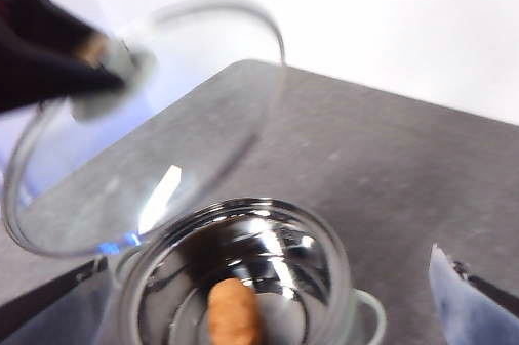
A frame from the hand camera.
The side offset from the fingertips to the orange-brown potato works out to 4.1 centimetres to the left.
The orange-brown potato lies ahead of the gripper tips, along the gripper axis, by 27.1 centimetres.
